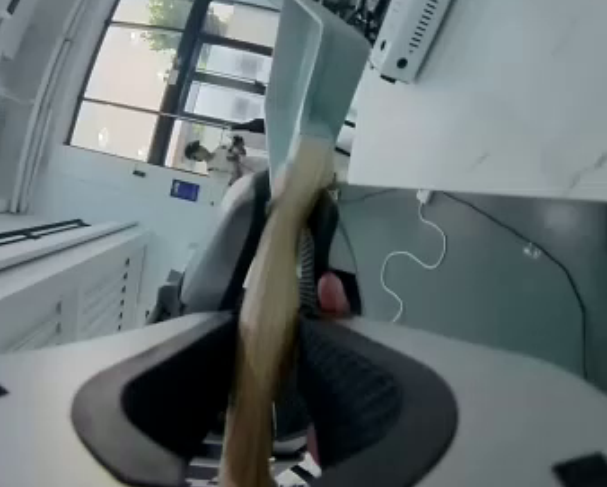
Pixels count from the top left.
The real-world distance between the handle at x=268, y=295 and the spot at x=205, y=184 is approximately 419 cm.
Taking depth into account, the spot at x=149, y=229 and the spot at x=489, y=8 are 446 cm apart.
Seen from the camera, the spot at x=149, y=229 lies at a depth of 384 cm.
